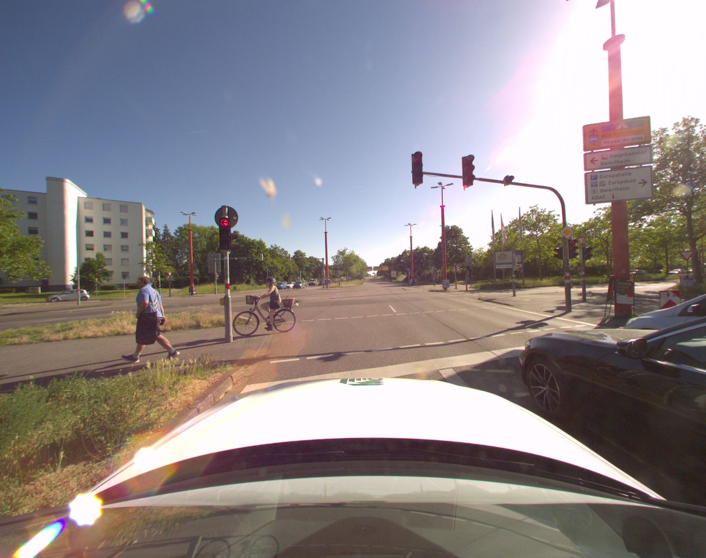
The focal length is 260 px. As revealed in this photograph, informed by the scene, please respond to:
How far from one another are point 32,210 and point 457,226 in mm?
88084

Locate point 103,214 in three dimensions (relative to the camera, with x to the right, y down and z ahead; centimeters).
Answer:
(-5196, -1266, 5390)

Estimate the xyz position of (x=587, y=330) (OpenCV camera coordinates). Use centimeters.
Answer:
(252, 57, 290)

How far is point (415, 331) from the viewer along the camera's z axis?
7.60 metres

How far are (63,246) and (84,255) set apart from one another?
180 inches

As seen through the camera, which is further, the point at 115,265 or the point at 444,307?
the point at 115,265

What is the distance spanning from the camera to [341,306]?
598 inches

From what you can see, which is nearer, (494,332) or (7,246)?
(494,332)

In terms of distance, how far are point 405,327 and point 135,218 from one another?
70.1 metres

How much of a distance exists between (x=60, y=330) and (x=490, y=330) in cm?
1371

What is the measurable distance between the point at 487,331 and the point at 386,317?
4.04m

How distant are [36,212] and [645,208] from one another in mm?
88749

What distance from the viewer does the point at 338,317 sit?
36.0ft

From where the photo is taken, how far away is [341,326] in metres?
8.91

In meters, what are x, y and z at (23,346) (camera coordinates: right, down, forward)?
(-9.34, 1.89, 7.37)

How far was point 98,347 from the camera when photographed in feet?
22.2

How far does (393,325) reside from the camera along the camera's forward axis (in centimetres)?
881

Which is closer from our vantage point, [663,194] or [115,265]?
[663,194]

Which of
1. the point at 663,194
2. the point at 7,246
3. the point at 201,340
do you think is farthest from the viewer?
the point at 7,246

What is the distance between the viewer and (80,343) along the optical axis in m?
7.39

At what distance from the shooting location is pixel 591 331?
2.75 meters

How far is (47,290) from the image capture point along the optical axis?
158 feet

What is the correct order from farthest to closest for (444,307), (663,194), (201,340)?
1. (663,194)
2. (444,307)
3. (201,340)
